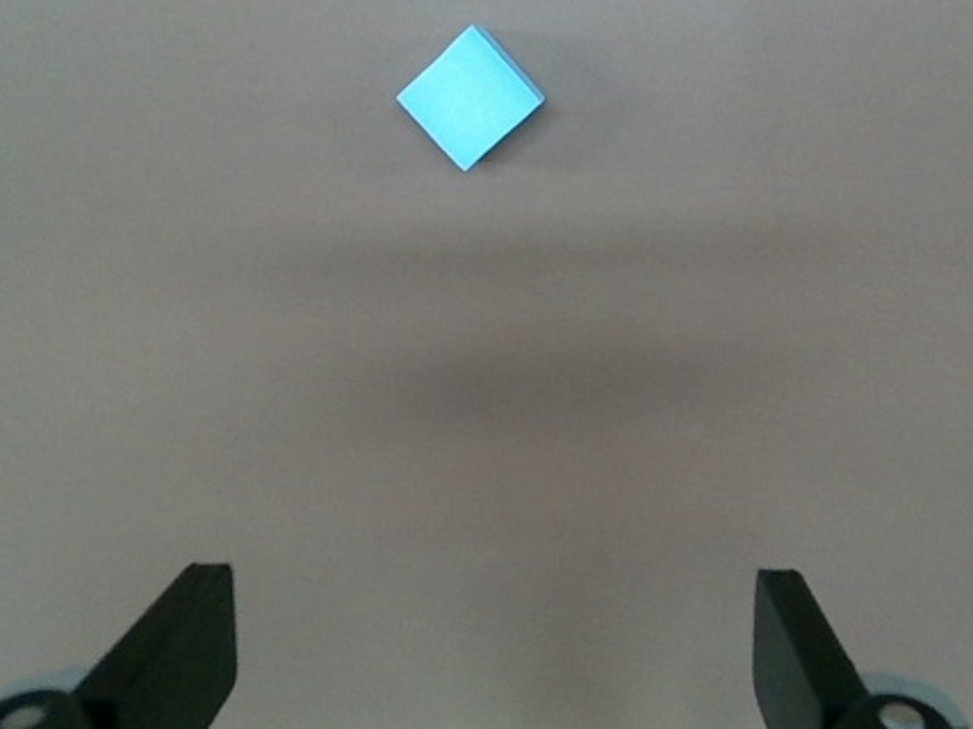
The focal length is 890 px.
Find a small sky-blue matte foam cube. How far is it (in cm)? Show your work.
Pixel: (472, 94)
Opposite edges: (428, 135), (511, 60)
Span in the image = √((511 - 428)² + (135 - 60)²) = 112 px
Actual span ≈ 6.5 cm
Depth = focal length × actual span / span in the image = 890 × 6.5 / 112 = 51.7 cm
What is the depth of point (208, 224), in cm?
58.9
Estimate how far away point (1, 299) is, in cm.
60.4
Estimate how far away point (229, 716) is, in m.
0.68
